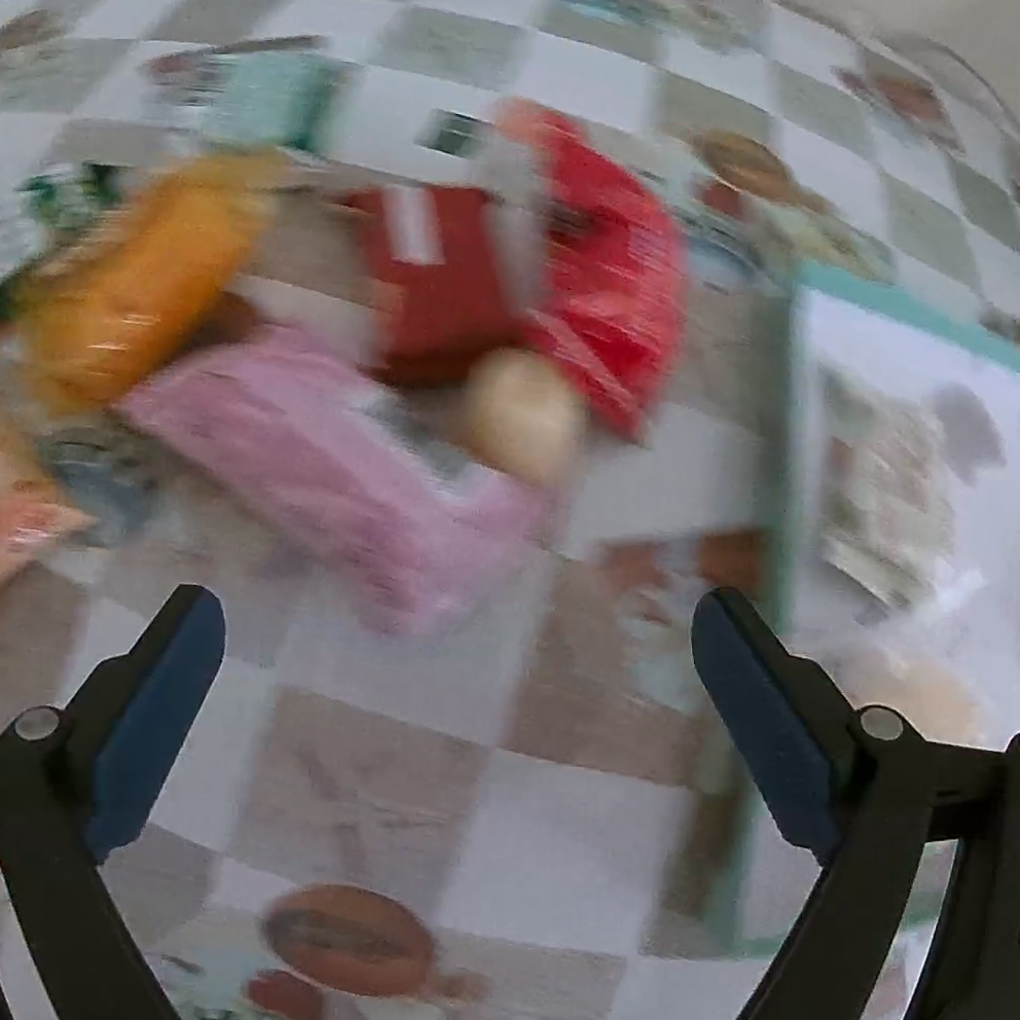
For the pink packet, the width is 2 in.
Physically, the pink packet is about 4 in in length.
